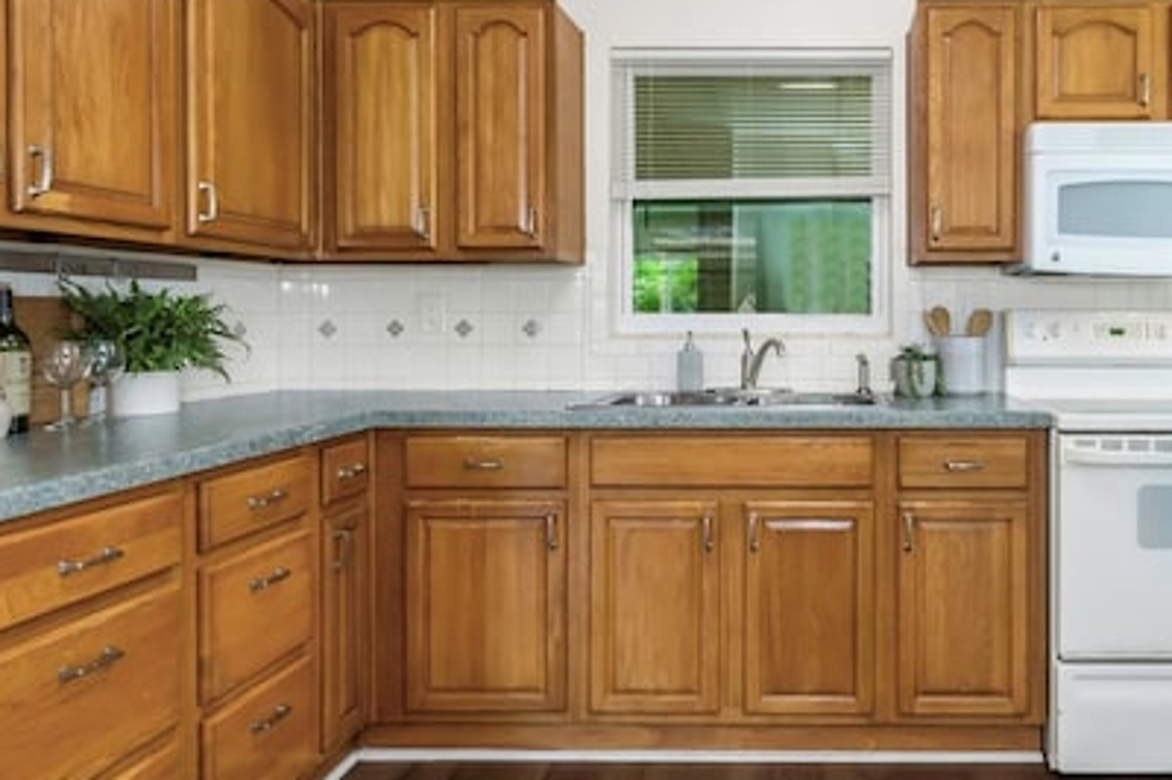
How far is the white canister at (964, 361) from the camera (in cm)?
348.8
